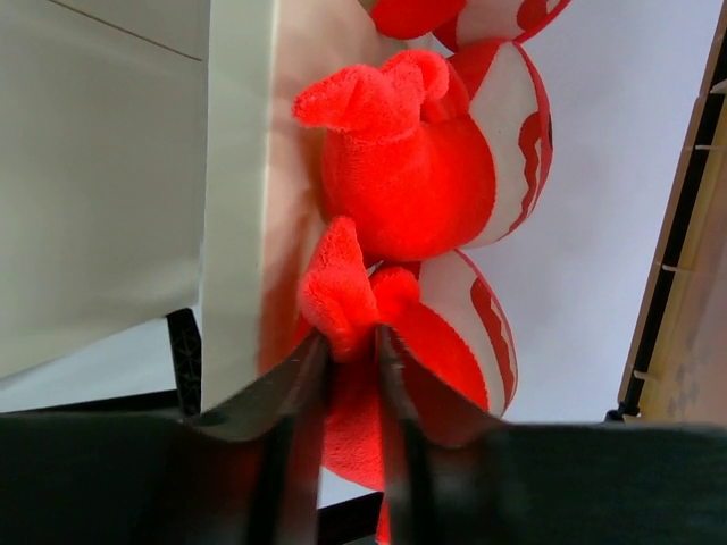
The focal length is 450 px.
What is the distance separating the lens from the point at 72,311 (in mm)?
312

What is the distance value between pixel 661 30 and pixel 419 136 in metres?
0.402

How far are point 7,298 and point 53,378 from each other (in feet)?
0.270

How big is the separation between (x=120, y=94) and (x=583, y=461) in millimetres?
375

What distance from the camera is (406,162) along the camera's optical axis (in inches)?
5.93

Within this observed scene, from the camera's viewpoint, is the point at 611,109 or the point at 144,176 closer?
the point at 144,176

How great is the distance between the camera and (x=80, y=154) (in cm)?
29.7

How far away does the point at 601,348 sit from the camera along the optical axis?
1.460 feet

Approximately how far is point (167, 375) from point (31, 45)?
1.008 feet

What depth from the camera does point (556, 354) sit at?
459 millimetres

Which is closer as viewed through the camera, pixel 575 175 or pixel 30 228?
pixel 30 228

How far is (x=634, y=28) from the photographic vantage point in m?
0.410

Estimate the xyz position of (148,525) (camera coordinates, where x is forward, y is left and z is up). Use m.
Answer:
(0.039, 0.019, -0.022)

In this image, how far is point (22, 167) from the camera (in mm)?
263

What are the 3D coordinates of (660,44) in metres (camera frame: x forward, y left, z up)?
(0.405, -0.274, 0.213)

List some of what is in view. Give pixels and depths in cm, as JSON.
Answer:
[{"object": "red-orange plush shark", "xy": [420, 329], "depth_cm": 16.8}]

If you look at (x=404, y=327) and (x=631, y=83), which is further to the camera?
(x=631, y=83)

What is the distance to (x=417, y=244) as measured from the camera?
17.8 cm
